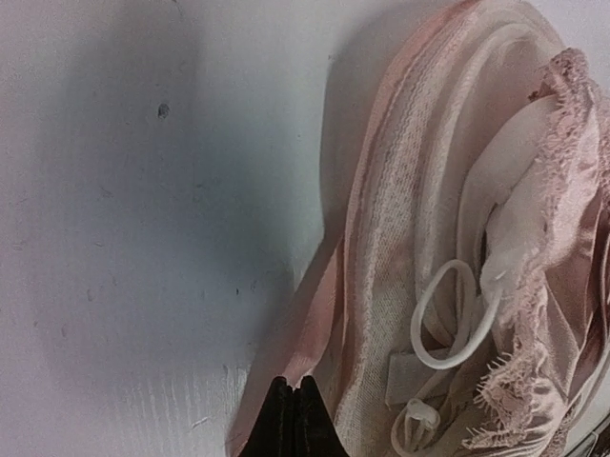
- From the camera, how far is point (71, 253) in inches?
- 3.7 in.
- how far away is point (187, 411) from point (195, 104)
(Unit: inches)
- 4.6 in.
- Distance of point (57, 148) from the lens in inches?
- 3.5 in.
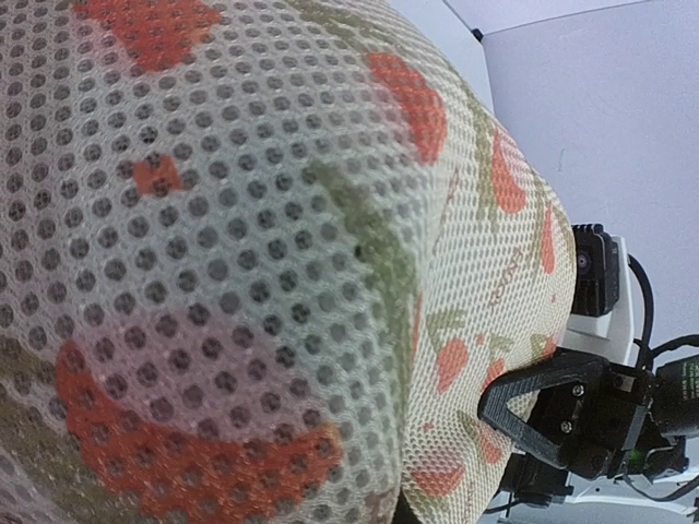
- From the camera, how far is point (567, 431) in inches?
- 6.3 in.
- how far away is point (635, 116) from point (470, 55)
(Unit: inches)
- 12.7 in.
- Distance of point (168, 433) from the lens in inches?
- 1.9 in.
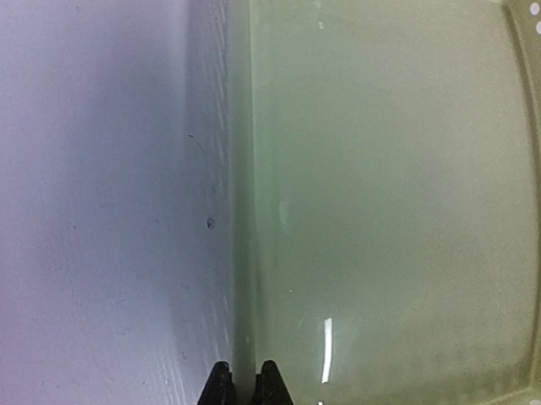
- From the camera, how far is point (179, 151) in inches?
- 6.5 in.
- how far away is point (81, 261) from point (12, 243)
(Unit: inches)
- 1.7 in.
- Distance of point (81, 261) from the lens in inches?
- 6.2 in.
